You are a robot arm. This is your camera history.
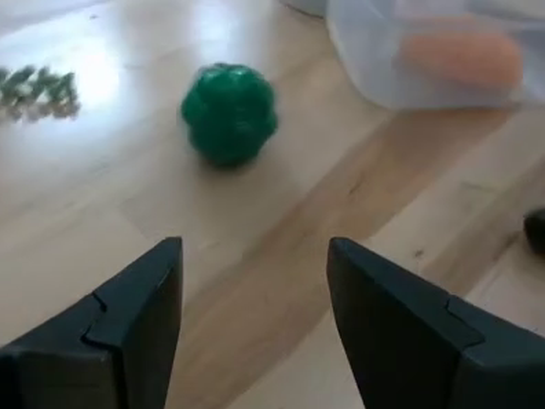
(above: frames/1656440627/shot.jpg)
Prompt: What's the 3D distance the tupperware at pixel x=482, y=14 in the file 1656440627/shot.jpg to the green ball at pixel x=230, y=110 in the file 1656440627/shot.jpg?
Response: Best guess: 12.9 cm.

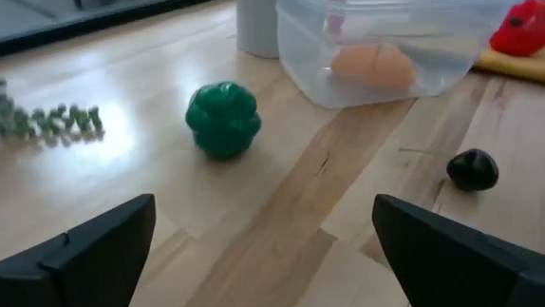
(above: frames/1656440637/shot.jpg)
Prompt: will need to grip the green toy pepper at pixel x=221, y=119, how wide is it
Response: Approximately 4.3 cm.

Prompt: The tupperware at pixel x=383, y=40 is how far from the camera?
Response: About 21.7 cm.

